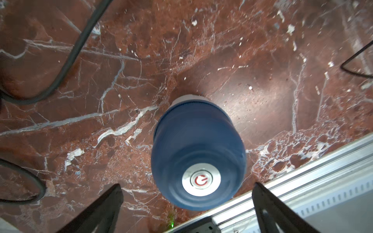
Question: To grab the round grey button at 200,179, do I steer left or right?
Answer: right

Question: What forward advance puts the fingertips level with the round grey button at 200,179?
Answer: around 0.2 inches

